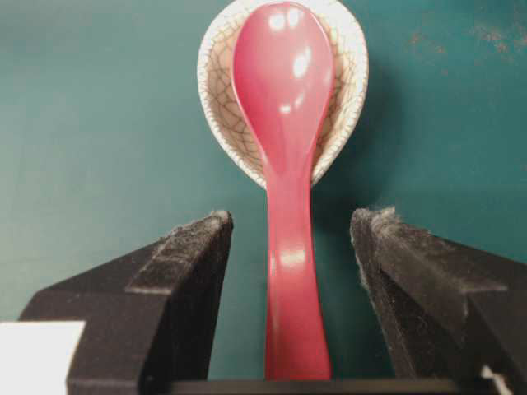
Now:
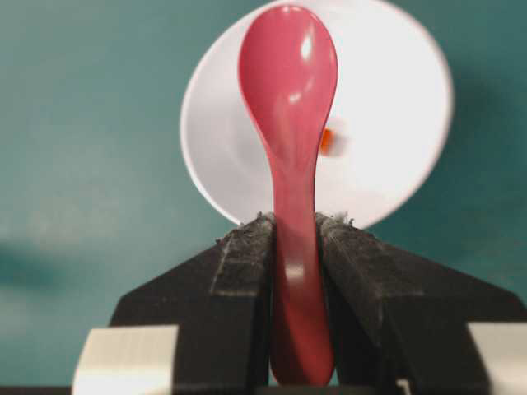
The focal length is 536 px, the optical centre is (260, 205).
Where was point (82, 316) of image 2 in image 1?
[83, 77]
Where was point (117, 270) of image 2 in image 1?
[152, 25]
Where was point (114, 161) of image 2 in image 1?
out of view
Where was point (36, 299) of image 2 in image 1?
[13, 53]
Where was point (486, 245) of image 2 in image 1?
out of view
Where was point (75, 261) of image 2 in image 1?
[87, 12]
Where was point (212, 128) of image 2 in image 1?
out of view
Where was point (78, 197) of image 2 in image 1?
out of view
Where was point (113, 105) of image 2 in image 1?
out of view
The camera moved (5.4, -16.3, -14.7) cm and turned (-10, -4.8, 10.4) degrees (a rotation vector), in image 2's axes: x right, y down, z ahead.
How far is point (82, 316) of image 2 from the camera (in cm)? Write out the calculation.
In image 1: (83, 77)
Lens distortion: small
Corrected for the turn = (83, 77) rotated by (10, 4.8, -10.4) degrees = (94, 10)
Shift in y = 10 - 316 = -306 px
Pixels from centre = 10 - 205 = -195 px
Depth = (focal length * move down - pixels from centre * move ahead) / shift = (536 * (-16.3) - (-195) * (-14.7)) / (-306) = (-8736.8 - 2866.5) / (-306) = -11603.3 / (-306) = 37.9 cm
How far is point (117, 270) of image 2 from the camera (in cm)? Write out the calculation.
In image 1: (152, 25)
Lens distortion: small
Corrected for the turn = (152, 25) rotated by (10, 4.8, -10.4) degrees = (151, -62)
Shift in y = -62 - 270 = -332 px
Pixels from centre = -62 - 205 = -267 px
Depth = (focal length * move down - pixels from centre * move ahead) / shift = (536 * (-16.3) - (-267) * (-14.7)) / (-332) = (-8736.8 - 3924.9) / (-332) = -12661.7 / (-332) = 38.1 cm
